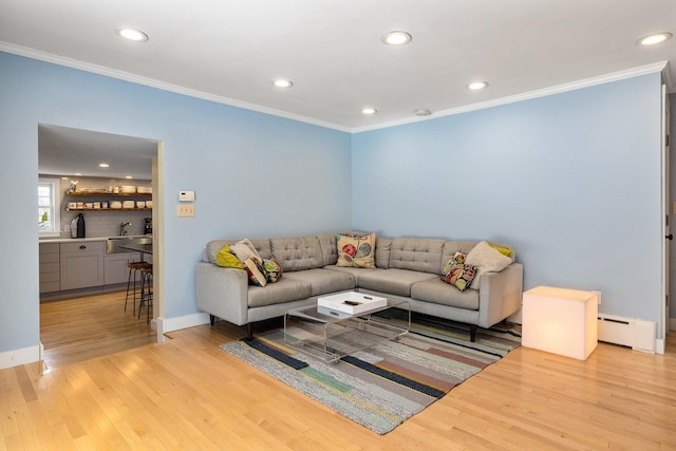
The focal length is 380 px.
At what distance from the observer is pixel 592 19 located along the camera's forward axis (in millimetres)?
2475

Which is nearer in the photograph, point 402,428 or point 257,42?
point 402,428

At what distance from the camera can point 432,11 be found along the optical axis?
7.73 feet

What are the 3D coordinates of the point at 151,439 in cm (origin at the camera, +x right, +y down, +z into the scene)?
(-98, 113, 201)

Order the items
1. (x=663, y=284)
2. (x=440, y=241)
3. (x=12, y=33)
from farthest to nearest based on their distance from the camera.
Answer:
1. (x=440, y=241)
2. (x=663, y=284)
3. (x=12, y=33)

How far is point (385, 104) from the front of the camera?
4.40m

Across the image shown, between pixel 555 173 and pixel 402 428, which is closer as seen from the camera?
pixel 402 428

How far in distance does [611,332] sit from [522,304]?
0.75 m

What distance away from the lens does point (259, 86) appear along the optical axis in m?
3.78

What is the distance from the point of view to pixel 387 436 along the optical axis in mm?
2053

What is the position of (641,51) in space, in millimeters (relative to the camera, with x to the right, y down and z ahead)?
(2371, -1361, 2971)

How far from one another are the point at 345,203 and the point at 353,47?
9.91ft

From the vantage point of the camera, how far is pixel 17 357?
2953 millimetres

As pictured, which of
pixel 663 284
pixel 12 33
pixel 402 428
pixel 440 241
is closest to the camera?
pixel 402 428

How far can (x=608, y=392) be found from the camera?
8.39 feet

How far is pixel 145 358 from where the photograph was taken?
3115 millimetres

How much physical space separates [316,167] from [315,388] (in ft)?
10.7

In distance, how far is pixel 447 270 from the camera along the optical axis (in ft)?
12.8

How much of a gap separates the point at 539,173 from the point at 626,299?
1415 mm

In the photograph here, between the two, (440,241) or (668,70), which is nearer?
(668,70)

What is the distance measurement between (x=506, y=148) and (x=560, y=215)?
0.92 metres

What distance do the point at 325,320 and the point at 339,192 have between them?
2739 millimetres

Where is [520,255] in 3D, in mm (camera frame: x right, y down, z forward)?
(1966, 319, 4105)
